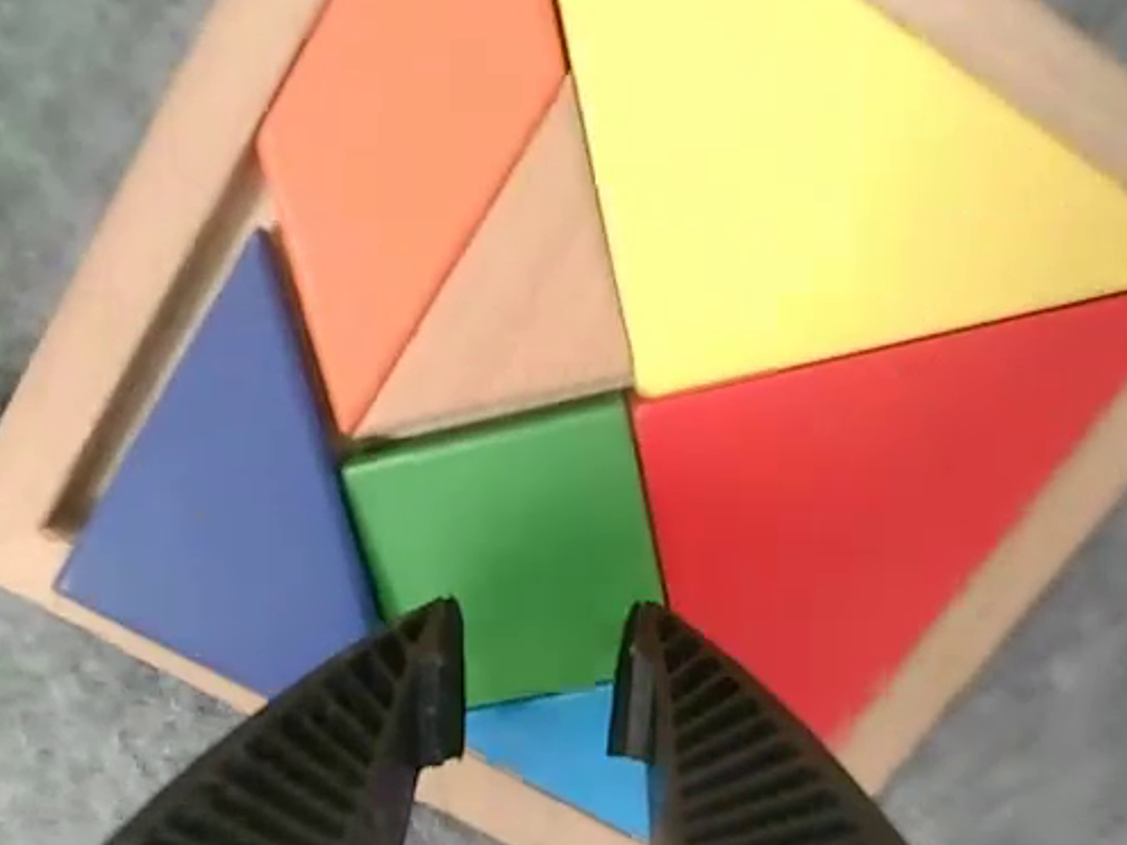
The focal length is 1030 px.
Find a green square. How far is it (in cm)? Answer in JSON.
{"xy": [514, 519], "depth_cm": 12.8}
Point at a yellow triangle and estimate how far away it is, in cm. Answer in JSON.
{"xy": [819, 191], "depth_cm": 11.7}
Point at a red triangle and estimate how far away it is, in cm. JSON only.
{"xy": [828, 498], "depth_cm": 12.8}
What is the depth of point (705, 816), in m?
0.092
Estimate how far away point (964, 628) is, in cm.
13.4
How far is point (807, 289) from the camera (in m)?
0.120
